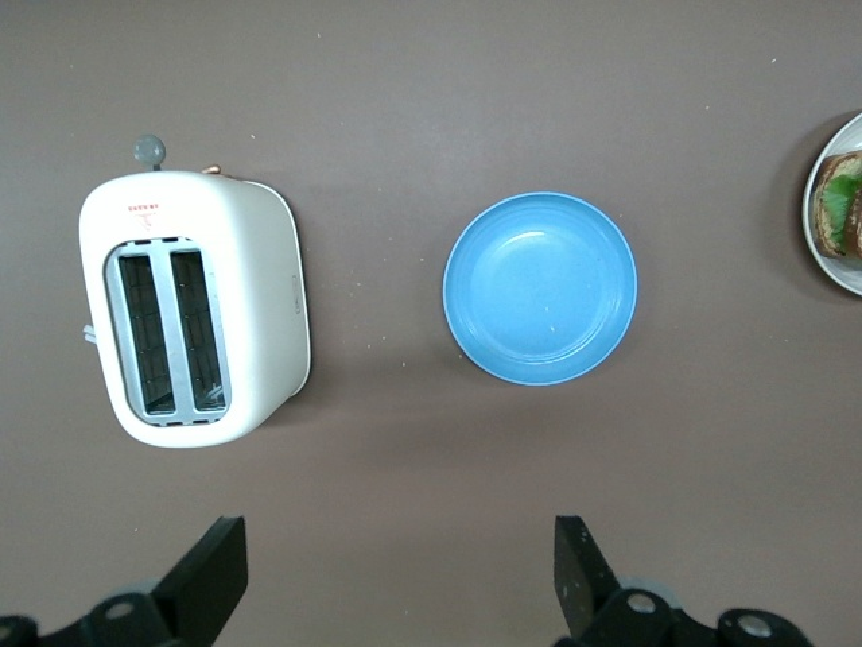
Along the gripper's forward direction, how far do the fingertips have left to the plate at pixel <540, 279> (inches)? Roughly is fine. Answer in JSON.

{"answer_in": 16}

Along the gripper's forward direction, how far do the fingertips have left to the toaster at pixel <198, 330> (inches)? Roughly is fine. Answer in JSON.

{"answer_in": 10}

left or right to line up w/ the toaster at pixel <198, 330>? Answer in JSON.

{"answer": "left"}

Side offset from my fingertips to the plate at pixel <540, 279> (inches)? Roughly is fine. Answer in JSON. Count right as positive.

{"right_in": 5}

